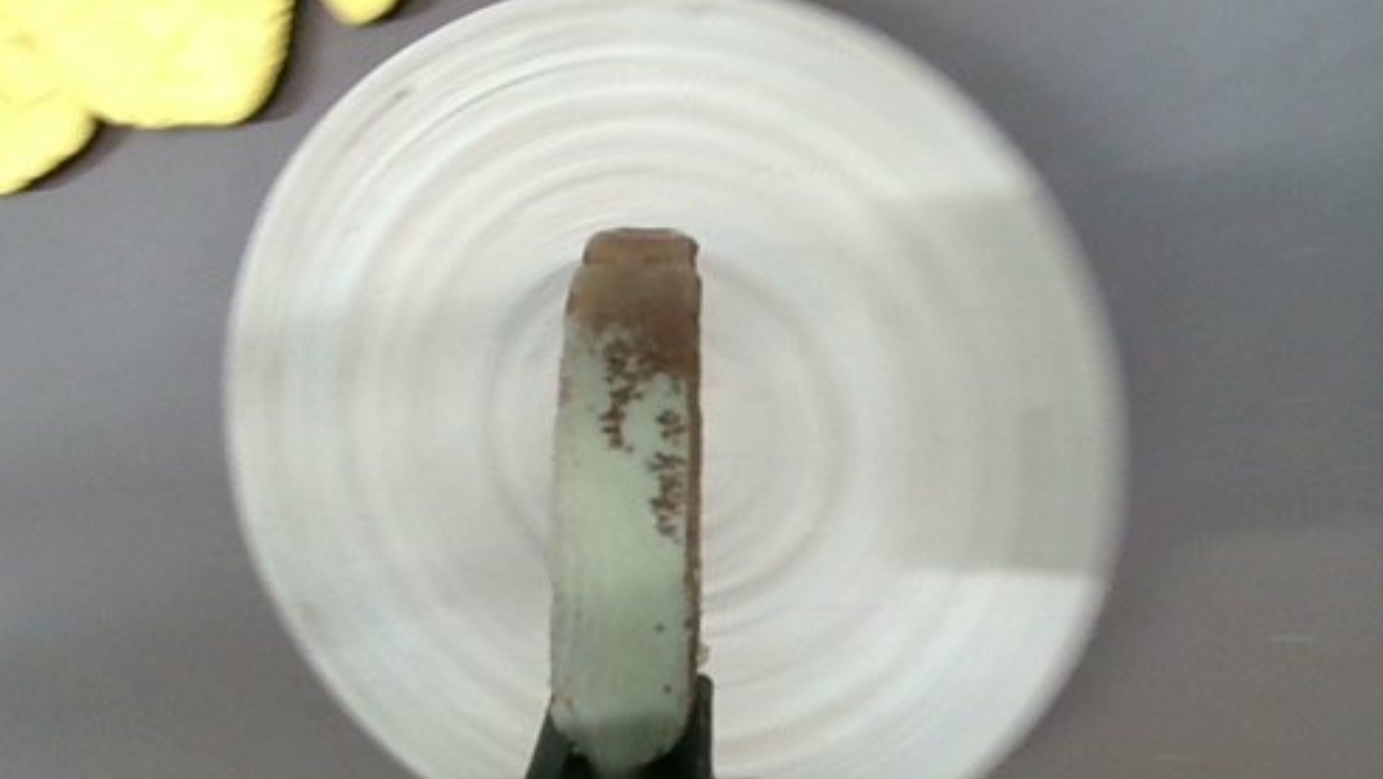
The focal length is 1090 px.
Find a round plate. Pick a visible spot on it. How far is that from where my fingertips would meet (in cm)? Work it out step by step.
Where the fingertips would meet: at (632, 735), depth ~ 16.4 cm
Round plate: at (912, 406), depth ~ 35.4 cm
Ahead = object depth - fingertip depth = 35.4 - 16.4 = 19.0 cm
Right of the fingertips ~ 7.9 cm
Down from the fingertips ~ -3.8 cm
Total distance = sqrt(ahead**2 + right**2 + down**2) = sqrt(19.0**2 + 7.9**2 + (-3.8)**2) = 20.9 cm
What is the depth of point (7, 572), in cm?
48.5
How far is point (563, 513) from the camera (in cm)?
12.5
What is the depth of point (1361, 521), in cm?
34.4
